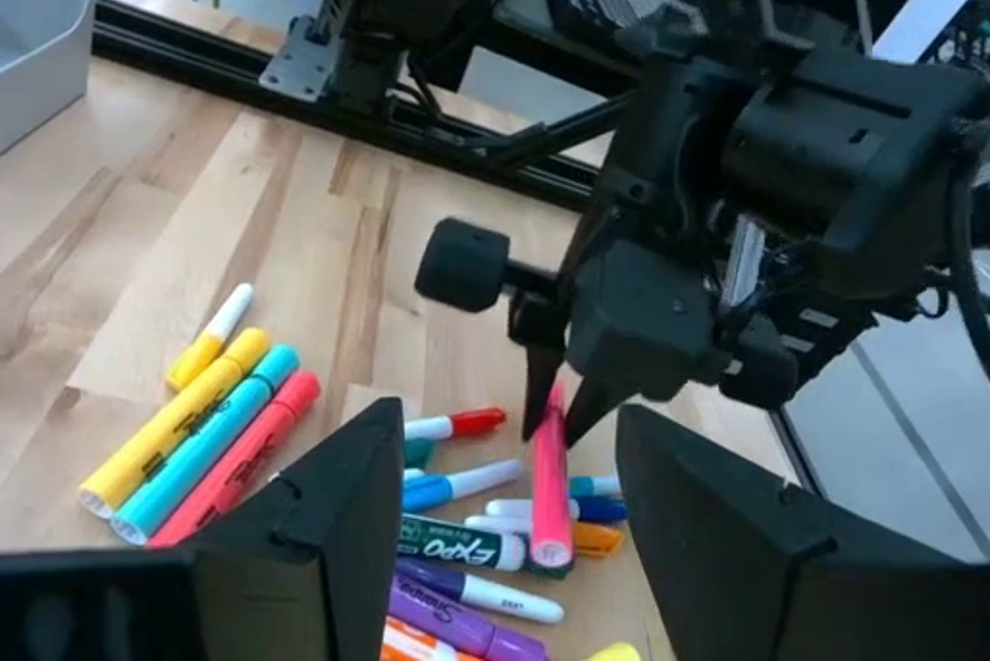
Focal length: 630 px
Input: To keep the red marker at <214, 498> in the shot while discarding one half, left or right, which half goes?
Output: Right
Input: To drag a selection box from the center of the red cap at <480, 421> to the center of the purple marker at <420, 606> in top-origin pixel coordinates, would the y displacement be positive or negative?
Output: Positive
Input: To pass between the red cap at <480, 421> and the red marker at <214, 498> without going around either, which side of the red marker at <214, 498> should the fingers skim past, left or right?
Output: Right
